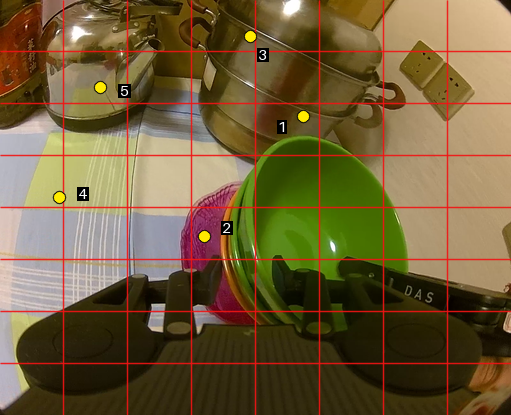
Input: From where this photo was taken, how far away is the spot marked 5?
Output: about 27.8 centimetres
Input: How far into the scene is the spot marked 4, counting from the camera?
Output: about 26.0 centimetres
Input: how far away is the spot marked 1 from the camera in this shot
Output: about 32.1 centimetres
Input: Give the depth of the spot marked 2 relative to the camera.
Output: about 28.6 centimetres
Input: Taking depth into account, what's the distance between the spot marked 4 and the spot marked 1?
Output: about 37.3 centimetres
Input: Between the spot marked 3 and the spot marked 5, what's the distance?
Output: about 23.4 centimetres
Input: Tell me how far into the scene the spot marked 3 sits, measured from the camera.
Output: about 24.4 centimetres
